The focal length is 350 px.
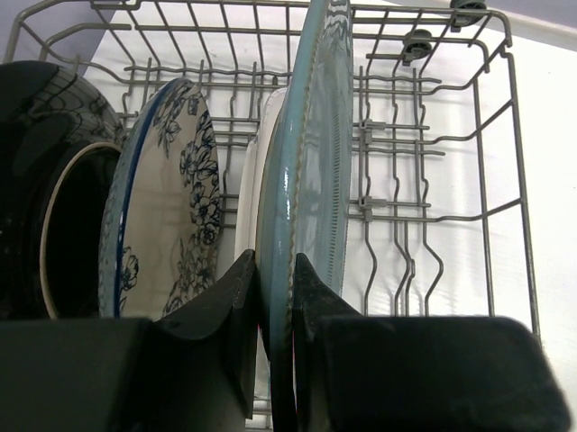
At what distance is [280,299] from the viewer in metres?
0.102

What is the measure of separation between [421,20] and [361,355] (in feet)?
1.189

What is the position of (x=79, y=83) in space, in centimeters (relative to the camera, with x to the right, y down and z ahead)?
(-14.2, -9.3, 23.4)

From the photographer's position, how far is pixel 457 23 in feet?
1.024

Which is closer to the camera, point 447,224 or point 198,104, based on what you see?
point 198,104

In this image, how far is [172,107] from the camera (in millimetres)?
220

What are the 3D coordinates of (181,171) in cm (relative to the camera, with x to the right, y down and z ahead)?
(-8.1, -3.7, 26.1)

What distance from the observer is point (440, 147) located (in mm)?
374

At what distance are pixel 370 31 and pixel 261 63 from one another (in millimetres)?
128

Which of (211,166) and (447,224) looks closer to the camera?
(211,166)

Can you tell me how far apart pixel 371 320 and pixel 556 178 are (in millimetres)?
433

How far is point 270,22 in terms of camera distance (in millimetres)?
405

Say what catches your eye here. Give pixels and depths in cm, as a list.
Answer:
- dish rack [433, 189]: 36.3 cm

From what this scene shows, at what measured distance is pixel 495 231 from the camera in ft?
1.159

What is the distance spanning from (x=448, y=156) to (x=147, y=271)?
1.040 feet

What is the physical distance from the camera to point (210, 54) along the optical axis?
39.4 cm

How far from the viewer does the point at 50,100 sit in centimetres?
20.0

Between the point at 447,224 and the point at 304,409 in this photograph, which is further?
the point at 447,224
